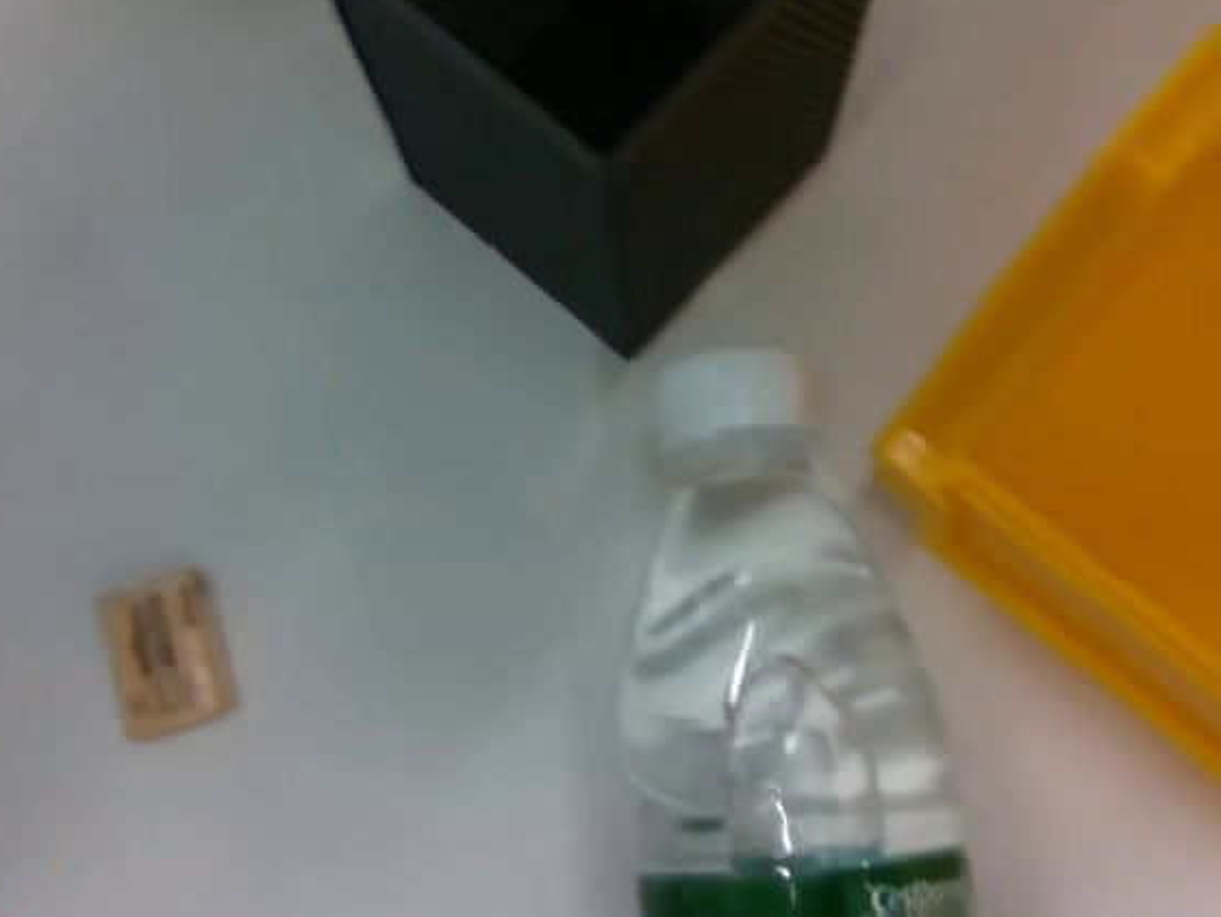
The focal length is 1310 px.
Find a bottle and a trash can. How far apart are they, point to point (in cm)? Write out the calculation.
Bottle: at (783, 742), depth ≈ 22.9 cm
Trash can: at (605, 64), depth ≈ 31.3 cm
Offset across the image ≈ 14.2 cm
Depth offset = 31.3 - 22.9 = 8.4 cm
Straight-line distance = sqrt(offset across the image^2 + depth offset^2) = sqrt(14.2^2 + 8.4^2) = 16.5 cm
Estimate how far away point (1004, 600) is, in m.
0.256
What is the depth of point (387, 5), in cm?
21.6
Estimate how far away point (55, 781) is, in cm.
28.3
